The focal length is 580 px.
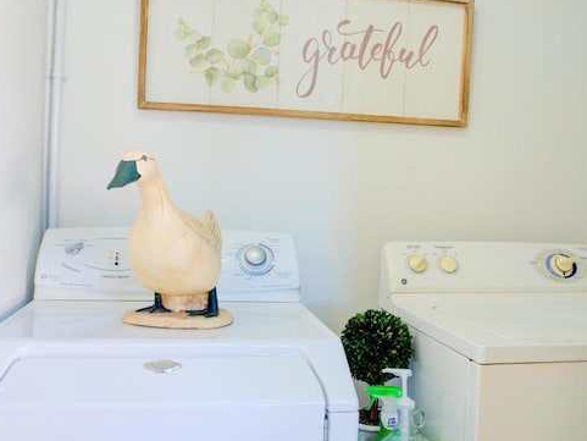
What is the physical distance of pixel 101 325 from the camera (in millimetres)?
1062

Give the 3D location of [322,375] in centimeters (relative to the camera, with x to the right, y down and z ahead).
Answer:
(5, 24, 91)

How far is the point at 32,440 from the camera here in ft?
2.59

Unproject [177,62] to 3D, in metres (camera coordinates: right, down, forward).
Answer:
(-0.31, -0.42, 1.54)

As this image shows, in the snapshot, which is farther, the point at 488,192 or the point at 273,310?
the point at 488,192

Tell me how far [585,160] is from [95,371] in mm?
1527

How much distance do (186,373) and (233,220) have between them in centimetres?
74

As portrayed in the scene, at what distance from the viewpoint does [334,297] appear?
1632 millimetres

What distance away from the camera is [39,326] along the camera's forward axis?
1.03 m

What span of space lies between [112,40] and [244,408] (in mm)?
1104

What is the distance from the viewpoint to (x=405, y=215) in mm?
1667

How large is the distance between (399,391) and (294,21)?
102cm

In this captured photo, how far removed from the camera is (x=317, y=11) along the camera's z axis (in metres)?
1.59

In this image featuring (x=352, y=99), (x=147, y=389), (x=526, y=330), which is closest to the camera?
(x=147, y=389)

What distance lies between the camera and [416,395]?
1198mm

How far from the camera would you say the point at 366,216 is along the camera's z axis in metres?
1.65

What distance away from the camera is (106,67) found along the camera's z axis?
154 cm

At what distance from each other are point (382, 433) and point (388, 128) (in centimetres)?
85

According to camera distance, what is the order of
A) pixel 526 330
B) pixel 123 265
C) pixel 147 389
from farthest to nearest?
1. pixel 123 265
2. pixel 526 330
3. pixel 147 389

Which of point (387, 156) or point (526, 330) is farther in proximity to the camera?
point (387, 156)

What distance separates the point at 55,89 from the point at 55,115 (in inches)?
2.6

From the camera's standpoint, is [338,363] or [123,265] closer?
[338,363]

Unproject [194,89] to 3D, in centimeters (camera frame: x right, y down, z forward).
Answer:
(-26, -35, 155)
